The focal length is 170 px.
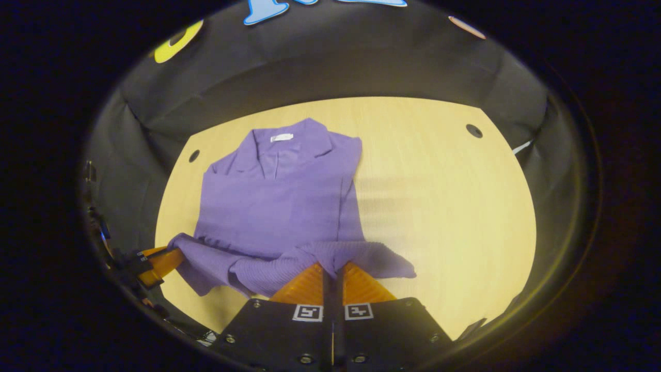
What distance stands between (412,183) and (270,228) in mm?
254

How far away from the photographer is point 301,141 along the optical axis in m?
0.33

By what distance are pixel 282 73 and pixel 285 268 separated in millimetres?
458

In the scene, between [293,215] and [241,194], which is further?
[241,194]

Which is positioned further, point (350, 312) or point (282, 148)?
point (282, 148)

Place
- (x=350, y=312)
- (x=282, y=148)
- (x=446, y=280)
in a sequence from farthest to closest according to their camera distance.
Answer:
(x=282, y=148)
(x=446, y=280)
(x=350, y=312)

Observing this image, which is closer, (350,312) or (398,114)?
(350,312)

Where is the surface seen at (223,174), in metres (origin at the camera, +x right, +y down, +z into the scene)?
(-0.245, -0.039, 0.317)

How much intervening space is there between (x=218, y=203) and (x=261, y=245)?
0.15m

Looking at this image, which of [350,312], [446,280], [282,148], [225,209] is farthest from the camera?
[282,148]

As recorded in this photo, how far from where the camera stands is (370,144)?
31.7 cm

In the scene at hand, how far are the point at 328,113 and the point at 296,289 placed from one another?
16.35 inches

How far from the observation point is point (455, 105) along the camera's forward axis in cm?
36.2

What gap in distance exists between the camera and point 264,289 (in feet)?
0.43

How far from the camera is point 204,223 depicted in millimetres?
254

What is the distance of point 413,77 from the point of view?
297 millimetres

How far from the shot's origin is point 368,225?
0.24m

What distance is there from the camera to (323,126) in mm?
323

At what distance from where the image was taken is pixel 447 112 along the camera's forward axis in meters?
0.35

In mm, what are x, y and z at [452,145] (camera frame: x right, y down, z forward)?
(279, -117, 293)

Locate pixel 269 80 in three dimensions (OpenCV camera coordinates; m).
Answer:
(-0.162, -0.327, 0.321)

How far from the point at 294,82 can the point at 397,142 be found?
1.032 feet

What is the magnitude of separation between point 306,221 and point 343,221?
5.5 cm
